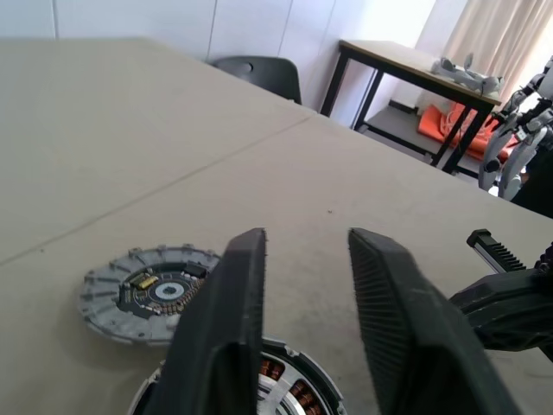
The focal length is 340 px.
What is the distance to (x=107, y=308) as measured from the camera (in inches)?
6.74

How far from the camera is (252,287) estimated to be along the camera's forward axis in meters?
0.068

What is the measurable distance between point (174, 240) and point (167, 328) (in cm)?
7.5

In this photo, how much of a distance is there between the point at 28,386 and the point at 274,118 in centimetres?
42.4

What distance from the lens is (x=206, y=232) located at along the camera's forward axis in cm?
25.1

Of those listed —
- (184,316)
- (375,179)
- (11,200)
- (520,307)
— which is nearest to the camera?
(184,316)

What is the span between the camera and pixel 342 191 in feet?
1.221

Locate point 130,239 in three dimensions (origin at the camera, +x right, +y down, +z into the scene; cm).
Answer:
(-9.6, 2.0, 22.2)

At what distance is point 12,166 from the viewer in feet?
0.807

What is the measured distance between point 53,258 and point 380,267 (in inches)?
7.65

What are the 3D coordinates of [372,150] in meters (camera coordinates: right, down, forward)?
(0.148, -0.091, 0.520)

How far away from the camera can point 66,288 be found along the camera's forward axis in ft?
0.592

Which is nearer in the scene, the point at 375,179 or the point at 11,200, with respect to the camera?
the point at 11,200

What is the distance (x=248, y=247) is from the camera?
8.2 centimetres

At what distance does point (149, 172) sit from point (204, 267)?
0.395ft

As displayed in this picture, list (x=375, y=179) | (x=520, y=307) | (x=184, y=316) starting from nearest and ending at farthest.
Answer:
(x=184, y=316) → (x=520, y=307) → (x=375, y=179)

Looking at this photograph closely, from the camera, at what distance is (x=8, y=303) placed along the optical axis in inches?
6.49

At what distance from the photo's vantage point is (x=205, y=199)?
0.283 m

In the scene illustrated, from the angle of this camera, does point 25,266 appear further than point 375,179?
No

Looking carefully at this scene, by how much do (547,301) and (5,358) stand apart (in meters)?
0.243

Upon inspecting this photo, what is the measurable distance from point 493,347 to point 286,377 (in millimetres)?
102

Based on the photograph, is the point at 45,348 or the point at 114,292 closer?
the point at 45,348

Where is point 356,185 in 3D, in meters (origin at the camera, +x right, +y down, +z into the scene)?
(0.094, -0.028, 0.396)
